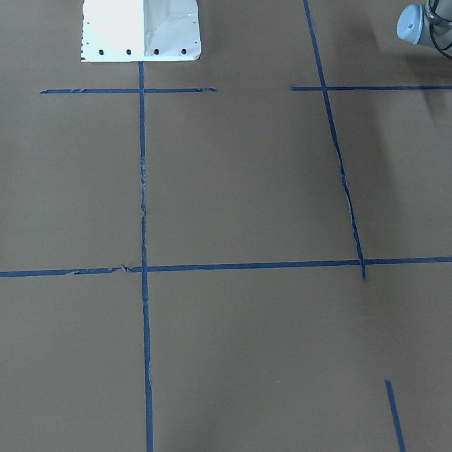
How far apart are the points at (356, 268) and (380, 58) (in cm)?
52.6
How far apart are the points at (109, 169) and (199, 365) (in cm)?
40.7
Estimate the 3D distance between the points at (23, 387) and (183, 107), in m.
0.616
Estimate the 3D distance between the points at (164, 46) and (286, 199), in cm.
44.2
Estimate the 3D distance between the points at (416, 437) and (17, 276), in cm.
71.3
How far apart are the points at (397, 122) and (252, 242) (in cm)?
43.7
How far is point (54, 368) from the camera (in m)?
0.761
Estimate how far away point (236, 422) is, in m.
0.740
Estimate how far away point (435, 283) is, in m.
0.848
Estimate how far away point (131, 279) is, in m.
0.828
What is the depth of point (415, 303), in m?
0.837
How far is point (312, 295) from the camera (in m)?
0.826
